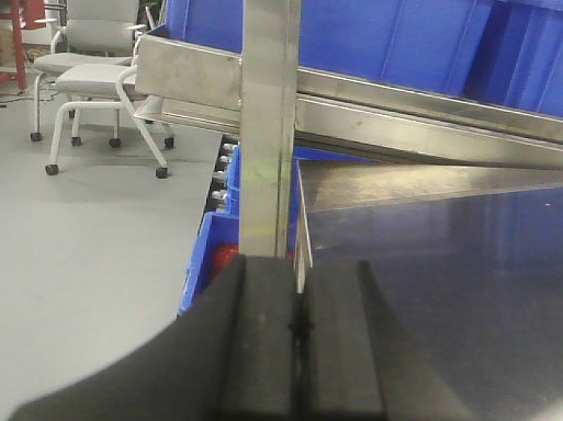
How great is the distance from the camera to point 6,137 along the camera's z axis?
8.620ft

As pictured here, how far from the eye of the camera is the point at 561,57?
2.253ft

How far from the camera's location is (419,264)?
0.42 meters

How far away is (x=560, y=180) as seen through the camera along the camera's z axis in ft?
2.04

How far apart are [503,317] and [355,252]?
5.05 inches

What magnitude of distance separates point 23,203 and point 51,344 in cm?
79.2

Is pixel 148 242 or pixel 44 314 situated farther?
pixel 148 242

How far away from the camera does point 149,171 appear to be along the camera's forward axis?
234.4cm

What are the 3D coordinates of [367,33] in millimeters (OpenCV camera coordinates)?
(122, -254, 758)

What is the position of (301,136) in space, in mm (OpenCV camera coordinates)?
(24, -91, 661)

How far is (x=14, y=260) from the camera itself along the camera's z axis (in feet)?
5.45

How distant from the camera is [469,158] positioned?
66.9 centimetres

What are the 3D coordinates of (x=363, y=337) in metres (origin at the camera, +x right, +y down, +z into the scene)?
(0.013, 0.020, 0.087)

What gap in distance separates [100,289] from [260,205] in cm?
104.1

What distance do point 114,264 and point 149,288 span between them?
17.2cm

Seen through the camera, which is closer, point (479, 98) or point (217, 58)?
point (217, 58)

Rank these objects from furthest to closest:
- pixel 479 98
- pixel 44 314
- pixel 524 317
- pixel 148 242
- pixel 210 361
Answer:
pixel 148 242
pixel 44 314
pixel 479 98
pixel 524 317
pixel 210 361

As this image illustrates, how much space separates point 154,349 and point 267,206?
590mm

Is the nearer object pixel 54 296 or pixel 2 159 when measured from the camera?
pixel 54 296

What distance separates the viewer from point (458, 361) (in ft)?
1.10

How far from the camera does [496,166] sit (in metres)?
0.67

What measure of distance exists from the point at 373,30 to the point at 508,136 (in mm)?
239

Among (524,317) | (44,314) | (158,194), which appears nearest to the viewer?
(524,317)
